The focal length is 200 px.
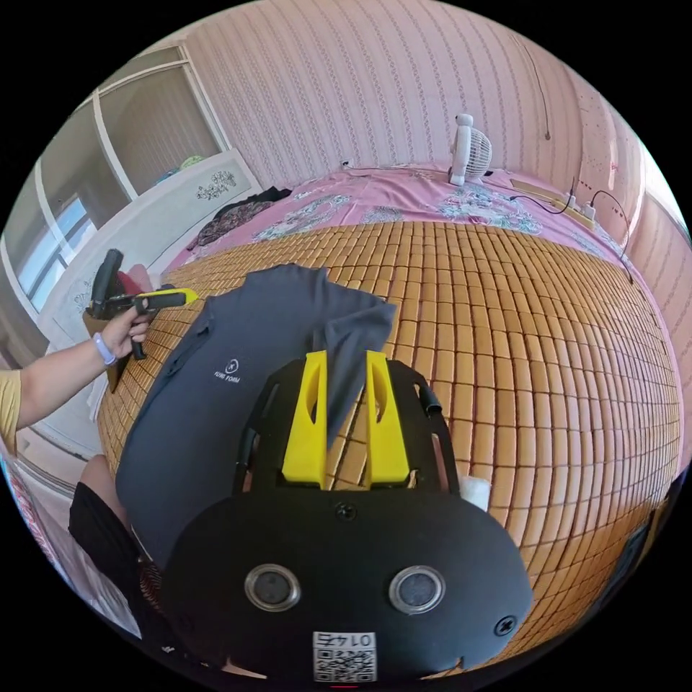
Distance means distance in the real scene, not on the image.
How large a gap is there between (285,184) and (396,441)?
5.918 feet

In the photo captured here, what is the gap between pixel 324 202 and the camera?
1.975ft

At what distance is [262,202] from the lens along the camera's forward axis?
855 millimetres

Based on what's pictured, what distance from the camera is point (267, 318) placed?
0.29 meters

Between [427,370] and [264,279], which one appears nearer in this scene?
[427,370]

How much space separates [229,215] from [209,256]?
1.191 feet

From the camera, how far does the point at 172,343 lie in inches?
13.84

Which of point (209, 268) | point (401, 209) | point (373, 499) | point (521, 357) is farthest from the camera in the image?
point (209, 268)

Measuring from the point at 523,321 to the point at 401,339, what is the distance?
0.520 feet

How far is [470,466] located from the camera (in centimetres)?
13.2

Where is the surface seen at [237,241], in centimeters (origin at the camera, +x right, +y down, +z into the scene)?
(-39.7, -40.4, 60.4)

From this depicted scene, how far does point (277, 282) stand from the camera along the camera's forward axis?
1.108 feet

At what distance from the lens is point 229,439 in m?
0.20

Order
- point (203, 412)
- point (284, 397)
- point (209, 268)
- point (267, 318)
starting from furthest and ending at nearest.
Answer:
point (209, 268), point (267, 318), point (203, 412), point (284, 397)

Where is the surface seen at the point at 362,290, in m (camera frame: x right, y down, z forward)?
(0.021, -0.088, 0.275)

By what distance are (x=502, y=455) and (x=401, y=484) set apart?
0.14 meters

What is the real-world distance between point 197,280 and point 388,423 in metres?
0.70

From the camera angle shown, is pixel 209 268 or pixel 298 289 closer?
pixel 298 289

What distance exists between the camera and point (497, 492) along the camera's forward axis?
11.2cm

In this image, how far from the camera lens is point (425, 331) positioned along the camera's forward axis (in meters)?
0.21

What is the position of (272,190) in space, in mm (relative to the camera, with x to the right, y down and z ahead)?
(-449, -976, 931)

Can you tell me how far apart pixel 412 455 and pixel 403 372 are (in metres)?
0.04

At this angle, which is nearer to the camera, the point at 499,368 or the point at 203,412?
the point at 499,368
